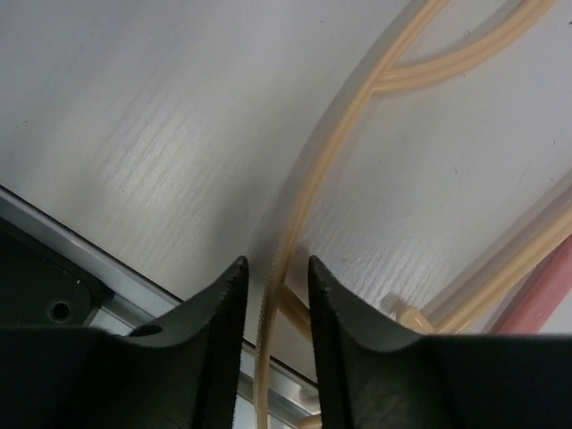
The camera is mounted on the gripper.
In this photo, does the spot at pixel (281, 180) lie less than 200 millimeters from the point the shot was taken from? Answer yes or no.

Yes

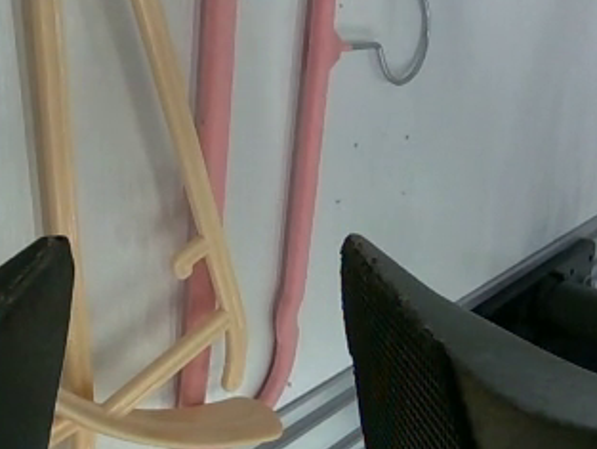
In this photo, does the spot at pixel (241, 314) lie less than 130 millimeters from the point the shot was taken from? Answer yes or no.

No

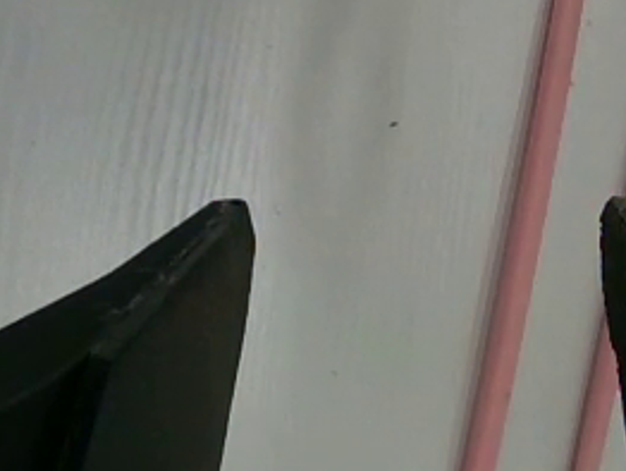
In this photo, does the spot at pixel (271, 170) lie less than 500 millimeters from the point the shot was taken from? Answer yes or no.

Yes

